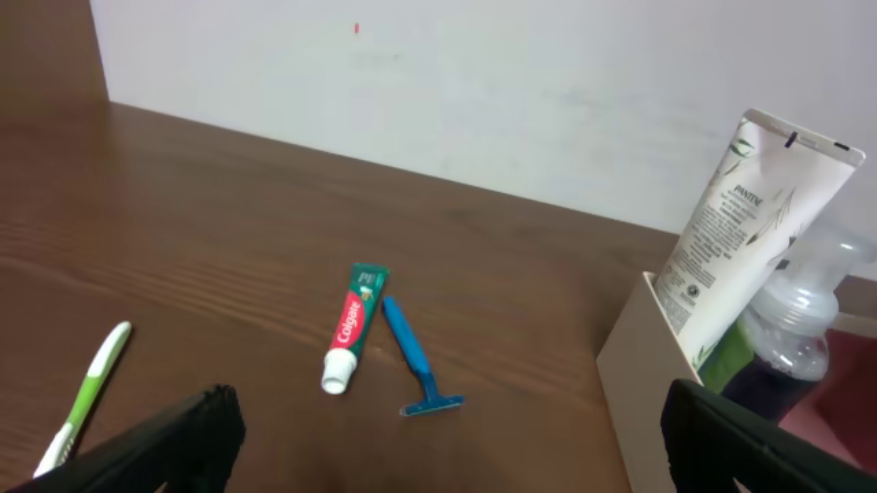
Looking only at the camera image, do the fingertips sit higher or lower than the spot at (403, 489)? higher
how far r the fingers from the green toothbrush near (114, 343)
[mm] 281 millimetres
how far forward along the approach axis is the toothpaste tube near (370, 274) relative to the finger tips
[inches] 10.5 inches
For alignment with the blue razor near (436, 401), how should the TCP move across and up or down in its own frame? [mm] left 4 millimetres, then down 148 millimetres
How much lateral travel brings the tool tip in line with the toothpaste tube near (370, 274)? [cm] left 6.3 centimetres
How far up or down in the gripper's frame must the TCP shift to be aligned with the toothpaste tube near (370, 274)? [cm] down 11.9 centimetres
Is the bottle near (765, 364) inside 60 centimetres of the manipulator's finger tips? yes
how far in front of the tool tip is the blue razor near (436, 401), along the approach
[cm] 14.8 centimetres
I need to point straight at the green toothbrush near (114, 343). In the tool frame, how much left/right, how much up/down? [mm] left 210 millimetres, then down 106 millimetres
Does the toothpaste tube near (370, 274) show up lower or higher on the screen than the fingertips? higher
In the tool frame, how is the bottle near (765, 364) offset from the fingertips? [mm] right 187 millimetres, then down 101 millimetres, then forward 129 millimetres
